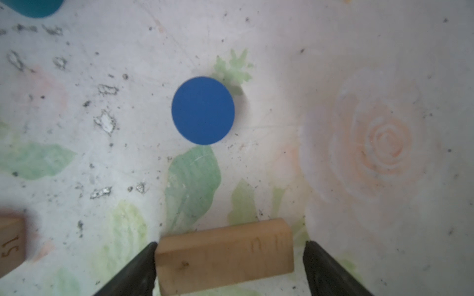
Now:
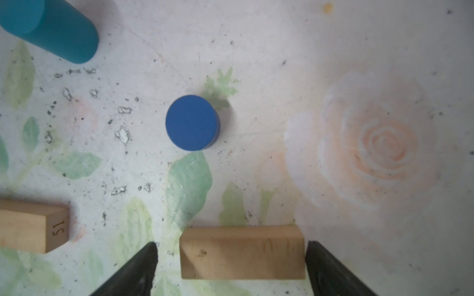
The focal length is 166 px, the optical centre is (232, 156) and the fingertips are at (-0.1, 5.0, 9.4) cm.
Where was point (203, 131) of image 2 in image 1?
[219, 122]
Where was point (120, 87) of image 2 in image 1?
[101, 58]
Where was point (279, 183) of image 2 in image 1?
[291, 179]
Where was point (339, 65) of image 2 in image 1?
[353, 59]
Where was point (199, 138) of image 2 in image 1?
[214, 129]
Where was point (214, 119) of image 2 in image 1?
[232, 108]
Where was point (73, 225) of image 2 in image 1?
[32, 240]
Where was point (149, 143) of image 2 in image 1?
[142, 133]
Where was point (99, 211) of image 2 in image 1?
[72, 220]
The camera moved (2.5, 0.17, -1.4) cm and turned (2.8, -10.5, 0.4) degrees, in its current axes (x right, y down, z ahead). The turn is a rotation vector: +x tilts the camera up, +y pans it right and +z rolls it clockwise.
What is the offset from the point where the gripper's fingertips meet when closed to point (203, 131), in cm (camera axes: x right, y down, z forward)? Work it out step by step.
Match in image 1: (219, 122)
Lens distortion: small
Corrected for the turn = (219, 122) rotated by (-2.8, 10.5, -0.4) degrees = (249, 130)
Shift in x = 249 - 203 = 46 px
Pixels from centre = 249 - 232 = 17 px
Depth = (focal length * move right - pixels from centre * move ahead) / shift = (166 * 2.5 - 17 * (-1.4)) / 46 = (415 - (-23.8)) / 46 = 438.8 / 46 = 9.5 cm
Right of the camera = (x - centre x) * depth / focal length = (203 - 232) * 9.5 / 166 = -1.7 cm
Down from the camera = (y - centre y) * depth / focal length = (131 - 156) * 9.5 / 166 = -1.4 cm
From the fingertips = (right, down, depth) - fingertips = (-1.7, -1.4, 9.5) - (-0.1, 5.0, 9.4) = (-1.6, -6.4, 0.1) cm
Between the fingers? no
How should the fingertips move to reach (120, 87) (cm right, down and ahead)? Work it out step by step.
Match in image 1: (101, 58)
Lens distortion: small
Corrected for the turn = (101, 58) rotated by (-2.8, 10.5, -0.4) degrees = (146, 79)
Shift in x = 146 - 120 = 26 px
Pixels from centre = 146 - 232 = -86 px
Depth = (focal length * move right - pixels from centre * move ahead) / shift = (166 * 2.5 - (-86) * (-1.4)) / 26 = (415 - 120.4) / 26 = 294.6 / 26 = 11.3 cm
Right of the camera: about -7.6 cm
Down from the camera: about -4.4 cm
From the fingertips = (right, down, depth) - fingertips = (-7.6, -4.4, 11.3) - (-0.1, 5.0, 9.4) = (-7.5, -9.4, 1.9) cm
Between the fingers? no
